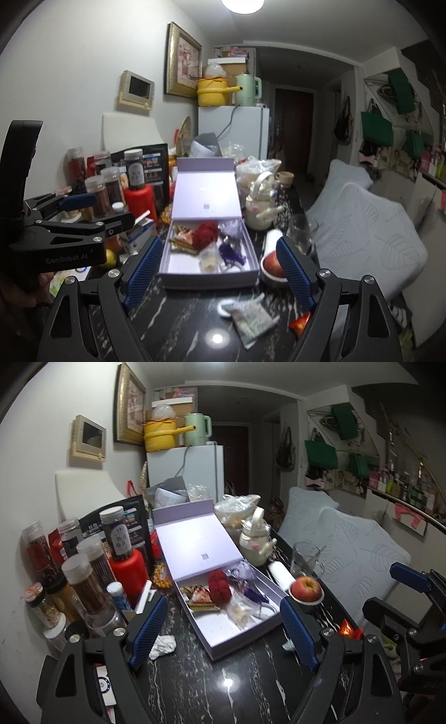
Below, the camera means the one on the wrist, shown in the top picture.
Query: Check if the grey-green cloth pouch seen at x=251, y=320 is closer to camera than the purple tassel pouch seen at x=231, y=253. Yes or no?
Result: yes
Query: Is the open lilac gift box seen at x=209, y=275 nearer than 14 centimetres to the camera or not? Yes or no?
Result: no
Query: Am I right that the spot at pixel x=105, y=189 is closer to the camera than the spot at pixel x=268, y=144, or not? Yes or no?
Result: yes
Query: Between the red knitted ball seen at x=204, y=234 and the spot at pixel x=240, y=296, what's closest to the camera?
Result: the spot at pixel x=240, y=296
